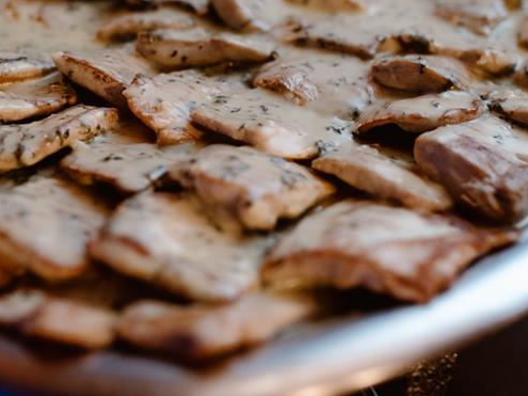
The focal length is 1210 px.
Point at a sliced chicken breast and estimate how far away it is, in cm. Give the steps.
Location: (379, 251)
Opposite edges: (268, 256), (512, 238)
Apparent size = sqrt((512 - 268)^2 + (256 - 238)^2) = 245 px
Physical size ≈ 10.3 cm
Depth = focal length * physical size / apparent size = 1210 * 10.3 / 245 = 50.9 cm
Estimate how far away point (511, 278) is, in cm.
50.5
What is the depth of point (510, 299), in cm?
49.8
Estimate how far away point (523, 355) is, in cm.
72.8
